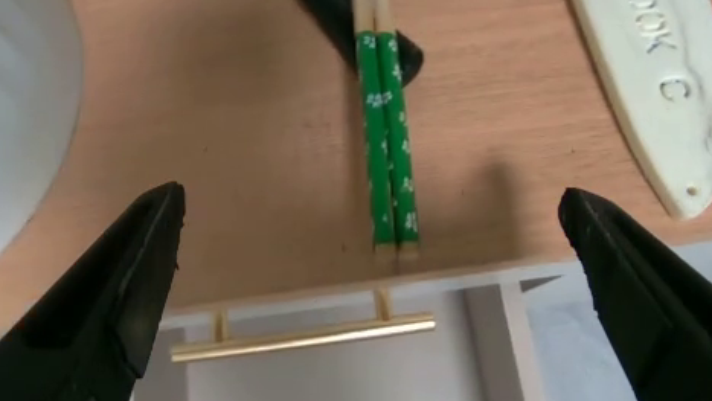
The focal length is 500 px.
Quick one: depth of the point at (99, 272)? Round it. Use a full sentence.
=> The point at (99, 272) lies at roughly 9 centimetres from the camera.
Need the camera-distance difference: the point at (702, 31) minus the point at (706, 380). Round it. Use a full sentence.
=> Subtracting the depth of the point at (706, 380) from that of the point at (702, 31) gives 12 centimetres.
distance camera the point at (699, 130)
Round it. Use a full sentence.
=> By my estimate, the point at (699, 130) is 19 centimetres from the camera.
How far from the camera would you say the point at (352, 110) is? Round it. Use a full sentence.
=> The range from the camera to the point at (352, 110) is 20 centimetres.
What is the distance between the camera and the point at (142, 81)? Round it. Use a full sentence.
=> In camera coordinates, the point at (142, 81) has a depth of 20 centimetres.
What's the length of the vector from the point at (142, 81) to the point at (699, 130)? Round it. Use a full sentence.
=> Between the point at (142, 81) and the point at (699, 130), the distance is 21 centimetres.
what depth is the point at (445, 29) at
Round it. Use a full sentence.
=> The depth of the point at (445, 29) is 21 centimetres.
